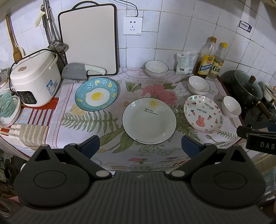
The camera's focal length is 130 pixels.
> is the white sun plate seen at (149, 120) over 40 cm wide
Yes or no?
No.
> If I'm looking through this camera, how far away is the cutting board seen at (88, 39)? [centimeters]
49.7 cm, roughly.
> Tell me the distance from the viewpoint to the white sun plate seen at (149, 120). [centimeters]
The white sun plate seen at (149, 120) sits about 51.5 cm away.
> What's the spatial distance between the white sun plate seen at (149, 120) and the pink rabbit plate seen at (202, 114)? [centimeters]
It's about 26.1 cm.
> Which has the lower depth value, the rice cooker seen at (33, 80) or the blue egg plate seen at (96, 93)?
That would be the rice cooker.
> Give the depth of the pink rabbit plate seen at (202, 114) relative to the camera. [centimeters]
Roughly 55.4 cm.
